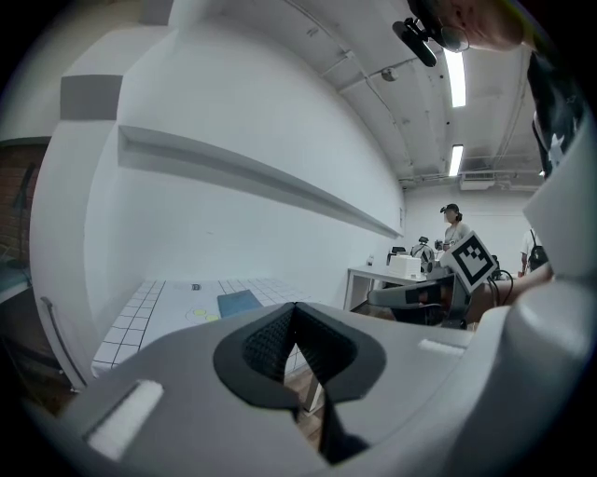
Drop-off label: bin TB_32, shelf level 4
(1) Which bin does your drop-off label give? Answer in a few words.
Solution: Bin TB_32
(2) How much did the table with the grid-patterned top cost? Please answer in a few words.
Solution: I can't tell from a photo.
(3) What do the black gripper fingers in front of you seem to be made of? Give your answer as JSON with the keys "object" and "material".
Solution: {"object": "black gripper fingers", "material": "rubber or plastic"}
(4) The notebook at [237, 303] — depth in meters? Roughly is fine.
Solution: 0.5
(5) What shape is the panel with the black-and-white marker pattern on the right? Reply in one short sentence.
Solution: The marker panel is square.
